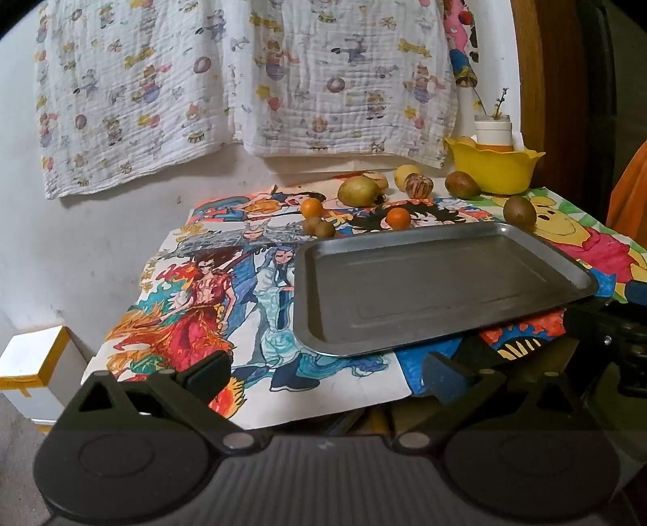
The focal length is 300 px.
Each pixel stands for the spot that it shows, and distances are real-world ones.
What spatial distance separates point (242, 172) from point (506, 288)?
535 millimetres

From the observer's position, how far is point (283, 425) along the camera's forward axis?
17.0 cm

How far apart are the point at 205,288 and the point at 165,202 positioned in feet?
1.284

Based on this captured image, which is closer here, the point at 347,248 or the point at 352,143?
the point at 347,248

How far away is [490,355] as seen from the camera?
0.195 metres

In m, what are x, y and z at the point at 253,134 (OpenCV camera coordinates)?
(-0.132, -0.264, 0.485)

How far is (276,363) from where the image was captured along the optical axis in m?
0.216

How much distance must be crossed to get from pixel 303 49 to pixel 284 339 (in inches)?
21.09

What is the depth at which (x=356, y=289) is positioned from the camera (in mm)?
294

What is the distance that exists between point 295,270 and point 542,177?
2.056ft

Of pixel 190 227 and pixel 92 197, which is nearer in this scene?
pixel 190 227

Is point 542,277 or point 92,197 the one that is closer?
point 542,277

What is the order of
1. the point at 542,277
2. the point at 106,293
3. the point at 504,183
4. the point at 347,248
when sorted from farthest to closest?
the point at 106,293 > the point at 504,183 > the point at 347,248 > the point at 542,277

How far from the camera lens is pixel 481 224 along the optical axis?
0.373m

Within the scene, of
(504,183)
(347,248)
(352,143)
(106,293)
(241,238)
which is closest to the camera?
(347,248)

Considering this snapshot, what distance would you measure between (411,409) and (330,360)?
6.9 centimetres

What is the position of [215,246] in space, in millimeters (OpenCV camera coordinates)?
(-156, -47, 398)

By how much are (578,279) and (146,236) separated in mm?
792

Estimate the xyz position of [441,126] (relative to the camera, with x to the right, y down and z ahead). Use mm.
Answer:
(251, -338, 561)

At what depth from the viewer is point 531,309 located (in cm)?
21.2

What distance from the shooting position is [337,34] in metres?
0.443

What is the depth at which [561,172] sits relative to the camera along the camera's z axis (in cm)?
53.3

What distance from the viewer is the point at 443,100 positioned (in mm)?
526
